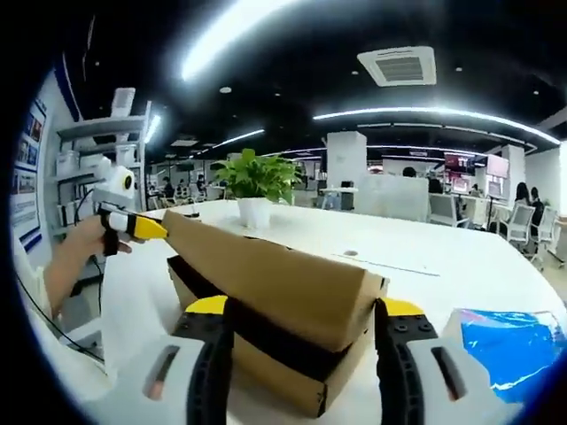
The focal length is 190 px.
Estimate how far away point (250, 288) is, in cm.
9.8
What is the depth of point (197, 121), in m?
3.772
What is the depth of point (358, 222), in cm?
86.8
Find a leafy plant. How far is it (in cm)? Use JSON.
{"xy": [252, 176], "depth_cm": 71.0}
